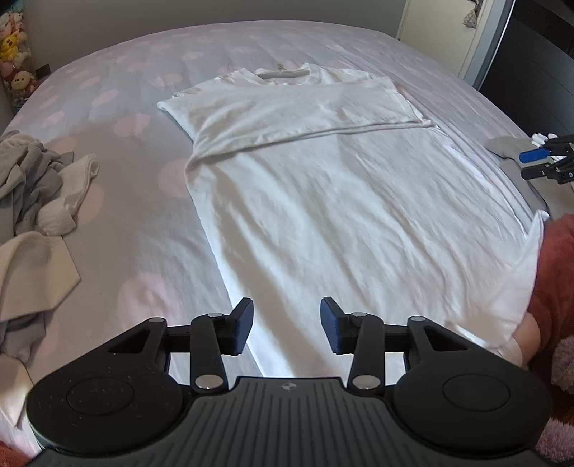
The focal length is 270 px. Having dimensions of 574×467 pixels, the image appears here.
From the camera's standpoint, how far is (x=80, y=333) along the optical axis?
0.640 ft

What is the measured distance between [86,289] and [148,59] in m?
0.688

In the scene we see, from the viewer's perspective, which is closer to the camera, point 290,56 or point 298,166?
point 298,166

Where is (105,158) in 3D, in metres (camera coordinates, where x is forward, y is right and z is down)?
(0.325, -0.279, -0.123)

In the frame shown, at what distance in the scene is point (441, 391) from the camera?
1.99 inches

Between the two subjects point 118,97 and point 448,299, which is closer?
point 448,299

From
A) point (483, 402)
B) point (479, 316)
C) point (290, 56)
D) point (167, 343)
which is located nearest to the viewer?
point (483, 402)

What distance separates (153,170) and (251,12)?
185.4cm

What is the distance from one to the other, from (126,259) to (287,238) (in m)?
0.176

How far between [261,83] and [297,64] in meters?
0.172

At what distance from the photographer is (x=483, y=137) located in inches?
20.46

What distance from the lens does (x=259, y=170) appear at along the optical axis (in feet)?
1.082

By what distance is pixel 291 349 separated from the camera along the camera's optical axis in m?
0.216

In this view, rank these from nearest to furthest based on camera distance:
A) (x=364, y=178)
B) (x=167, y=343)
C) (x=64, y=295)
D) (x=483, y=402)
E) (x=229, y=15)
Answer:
(x=483, y=402)
(x=167, y=343)
(x=64, y=295)
(x=364, y=178)
(x=229, y=15)

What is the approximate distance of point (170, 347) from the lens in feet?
0.285

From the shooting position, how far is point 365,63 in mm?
649

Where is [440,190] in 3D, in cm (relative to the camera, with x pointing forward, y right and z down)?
(36.0, 23.4, -7.6)

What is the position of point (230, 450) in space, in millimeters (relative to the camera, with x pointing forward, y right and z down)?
(39, -11, 41)

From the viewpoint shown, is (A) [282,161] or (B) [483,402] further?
(A) [282,161]

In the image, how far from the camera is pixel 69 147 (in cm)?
33.7

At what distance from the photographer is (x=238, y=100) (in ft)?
1.405

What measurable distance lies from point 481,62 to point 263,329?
2271 mm

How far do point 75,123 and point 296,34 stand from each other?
0.819 meters
